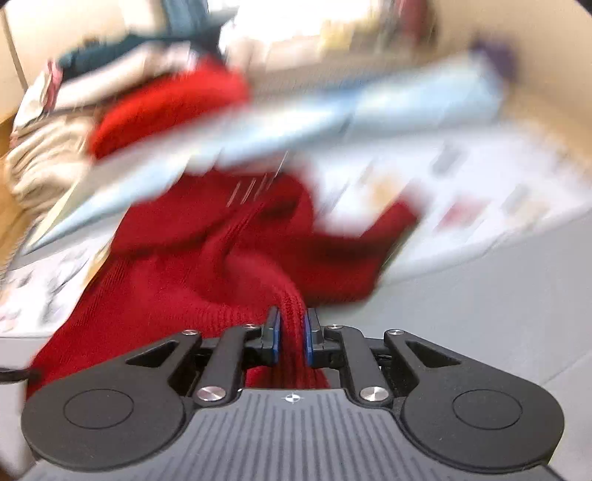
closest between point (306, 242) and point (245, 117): point (306, 242)
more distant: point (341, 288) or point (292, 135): point (292, 135)
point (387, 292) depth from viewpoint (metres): 0.328
